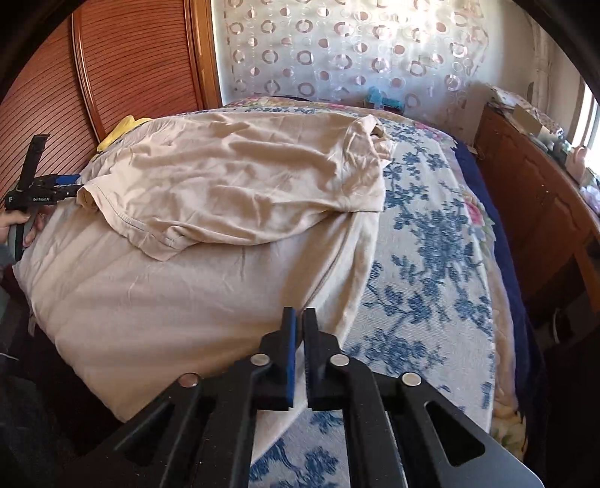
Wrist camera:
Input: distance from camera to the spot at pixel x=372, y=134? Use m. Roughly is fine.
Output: approximately 0.27m
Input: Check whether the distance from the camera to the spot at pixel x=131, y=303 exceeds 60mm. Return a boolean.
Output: true
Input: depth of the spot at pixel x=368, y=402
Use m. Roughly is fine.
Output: approximately 0.06m
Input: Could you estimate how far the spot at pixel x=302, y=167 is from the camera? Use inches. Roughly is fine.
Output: approximately 8in
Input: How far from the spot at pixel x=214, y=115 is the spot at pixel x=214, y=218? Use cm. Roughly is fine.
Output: approximately 30cm
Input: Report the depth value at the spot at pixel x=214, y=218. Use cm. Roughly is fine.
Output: approximately 17cm
